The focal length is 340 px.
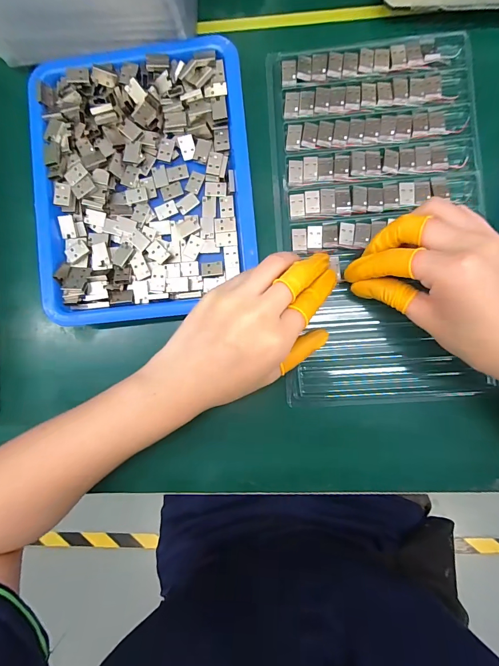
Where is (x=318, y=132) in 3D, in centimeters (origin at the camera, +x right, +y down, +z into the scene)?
(5.5, -16.2, 27.0)

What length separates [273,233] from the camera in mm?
280

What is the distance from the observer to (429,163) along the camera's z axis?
263 mm

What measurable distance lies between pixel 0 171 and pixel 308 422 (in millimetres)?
353

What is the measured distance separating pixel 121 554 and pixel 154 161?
122.4 centimetres

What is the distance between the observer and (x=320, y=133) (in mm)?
270

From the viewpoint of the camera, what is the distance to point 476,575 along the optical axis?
3.257 feet

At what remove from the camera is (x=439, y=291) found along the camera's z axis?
0.643ft

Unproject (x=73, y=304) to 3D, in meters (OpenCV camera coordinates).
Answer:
(-0.143, -0.023, 0.272)

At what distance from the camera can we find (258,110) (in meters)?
0.283

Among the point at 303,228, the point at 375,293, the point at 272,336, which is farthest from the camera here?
the point at 303,228

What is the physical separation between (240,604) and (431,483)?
17.8 centimetres

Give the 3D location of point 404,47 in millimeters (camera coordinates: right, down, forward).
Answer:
(124, -229, 269)

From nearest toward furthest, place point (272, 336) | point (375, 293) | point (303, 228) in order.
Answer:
point (272, 336)
point (375, 293)
point (303, 228)

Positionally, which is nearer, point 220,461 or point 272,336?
point 272,336

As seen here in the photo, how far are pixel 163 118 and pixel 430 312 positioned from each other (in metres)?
0.251

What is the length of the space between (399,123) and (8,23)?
0.324 metres

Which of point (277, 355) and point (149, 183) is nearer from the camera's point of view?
point (277, 355)

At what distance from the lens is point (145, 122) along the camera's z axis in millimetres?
271

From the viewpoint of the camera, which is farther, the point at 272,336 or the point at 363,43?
the point at 363,43

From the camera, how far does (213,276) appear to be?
276 mm

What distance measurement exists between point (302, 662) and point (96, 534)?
43.83 inches

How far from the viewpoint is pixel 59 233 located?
0.275m
